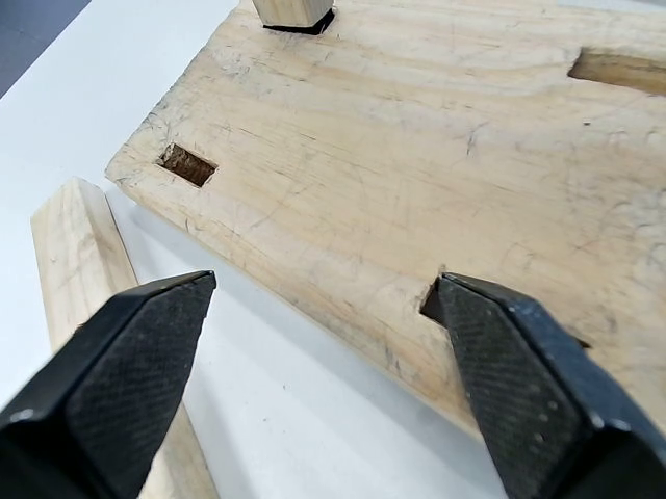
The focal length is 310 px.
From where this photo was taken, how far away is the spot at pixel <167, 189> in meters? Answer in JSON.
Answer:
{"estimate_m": 0.148}
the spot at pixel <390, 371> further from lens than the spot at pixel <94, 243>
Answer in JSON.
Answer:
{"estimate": false}
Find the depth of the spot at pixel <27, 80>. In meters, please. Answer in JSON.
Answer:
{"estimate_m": 0.300}
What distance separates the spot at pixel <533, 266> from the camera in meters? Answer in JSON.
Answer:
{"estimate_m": 0.095}
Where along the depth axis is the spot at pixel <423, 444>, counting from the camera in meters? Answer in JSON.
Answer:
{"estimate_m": 0.105}
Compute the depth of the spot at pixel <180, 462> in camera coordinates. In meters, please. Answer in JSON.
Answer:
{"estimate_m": 0.115}
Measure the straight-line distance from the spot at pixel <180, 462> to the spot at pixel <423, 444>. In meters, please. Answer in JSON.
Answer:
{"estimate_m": 0.087}
